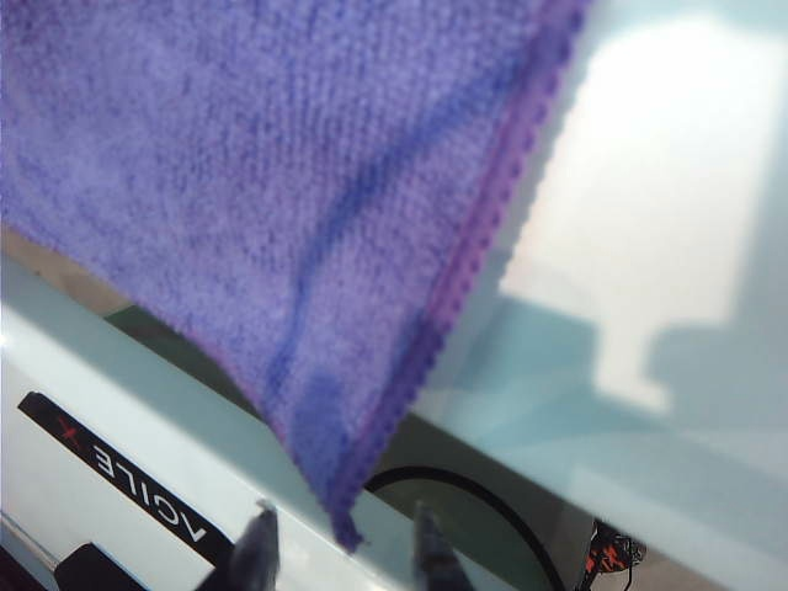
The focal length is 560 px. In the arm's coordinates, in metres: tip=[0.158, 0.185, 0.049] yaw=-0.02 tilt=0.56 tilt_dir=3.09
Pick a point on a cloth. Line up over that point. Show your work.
Cloth: pixel (245, 185)
Spot straight below the gripper: (357, 502)
Error right in the image ≈ -0.030 m
Error up in the image ≈ 0.048 m
Image right, in the arm's axes = (cos(yaw), sin(yaw)) = (cos(-0.02), sin(-0.02)) = (1.000, -0.020)
Image up, in the arm's axes = (-sin(yaw), cos(yaw)) = (0.020, 1.000)
Move = error right * image right + error up * image up = -0.030 * (1.000, -0.020) + 0.048 * (0.020, 1.000) = (-0.029, 0.049) m
Target = tip + move = (0.158, 0.185) + (-0.029, 0.049) = (0.129, 0.234) m
Distance to move = sqrt((-0.029)^2 + 0.049^2) = 0.057 m
Lined up before moving (within 0.02 m)? 0.057 >= 0.02, so no
